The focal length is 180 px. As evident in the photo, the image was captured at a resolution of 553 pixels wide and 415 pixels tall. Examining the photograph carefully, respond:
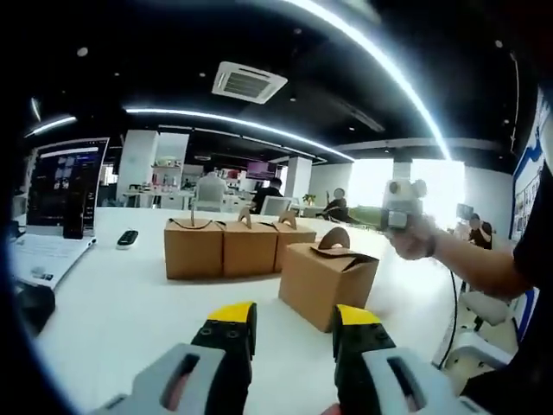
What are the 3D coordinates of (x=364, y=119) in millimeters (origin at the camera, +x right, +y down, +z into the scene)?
(1435, -1991, 2940)

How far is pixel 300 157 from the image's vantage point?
5.417m

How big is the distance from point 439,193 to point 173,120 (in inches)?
266.80

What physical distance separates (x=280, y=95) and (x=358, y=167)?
3434 millimetres

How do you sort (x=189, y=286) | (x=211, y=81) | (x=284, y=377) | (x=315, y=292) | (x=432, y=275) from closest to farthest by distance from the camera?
(x=284, y=377) → (x=315, y=292) → (x=189, y=286) → (x=432, y=275) → (x=211, y=81)

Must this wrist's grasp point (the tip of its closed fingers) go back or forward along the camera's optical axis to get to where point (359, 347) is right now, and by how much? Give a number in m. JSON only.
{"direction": "back", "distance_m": 0.066}

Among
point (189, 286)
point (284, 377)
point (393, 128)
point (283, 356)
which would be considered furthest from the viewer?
point (393, 128)

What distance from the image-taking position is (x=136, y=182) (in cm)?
322.1

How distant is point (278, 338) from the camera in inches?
6.72

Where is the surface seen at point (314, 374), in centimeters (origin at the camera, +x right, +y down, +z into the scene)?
(2.2, 13.8, 12.1)

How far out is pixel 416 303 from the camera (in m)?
0.259

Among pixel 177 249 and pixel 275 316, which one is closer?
pixel 275 316

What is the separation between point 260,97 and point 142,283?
9.686 ft

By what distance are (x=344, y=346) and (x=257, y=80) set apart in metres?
2.712

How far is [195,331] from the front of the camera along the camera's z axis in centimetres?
15.1

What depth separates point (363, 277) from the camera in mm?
210

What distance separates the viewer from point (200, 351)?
5.1 centimetres

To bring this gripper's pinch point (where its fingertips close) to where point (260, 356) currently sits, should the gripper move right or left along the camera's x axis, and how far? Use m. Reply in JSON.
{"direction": "left", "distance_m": 0.026}

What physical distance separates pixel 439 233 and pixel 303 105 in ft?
10.919

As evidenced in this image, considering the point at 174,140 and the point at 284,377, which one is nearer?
the point at 284,377

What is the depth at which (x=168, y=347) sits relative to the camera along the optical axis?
0.372 ft

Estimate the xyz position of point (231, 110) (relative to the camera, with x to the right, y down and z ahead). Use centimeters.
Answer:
(-120.0, -226.5, 305.4)

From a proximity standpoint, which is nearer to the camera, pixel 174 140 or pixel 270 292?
pixel 270 292

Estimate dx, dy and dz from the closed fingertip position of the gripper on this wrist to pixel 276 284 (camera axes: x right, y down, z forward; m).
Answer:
(-0.021, 0.057, 0.179)

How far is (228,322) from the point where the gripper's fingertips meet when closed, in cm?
5.3

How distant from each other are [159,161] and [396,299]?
4267 mm

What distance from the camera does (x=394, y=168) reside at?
4248 millimetres
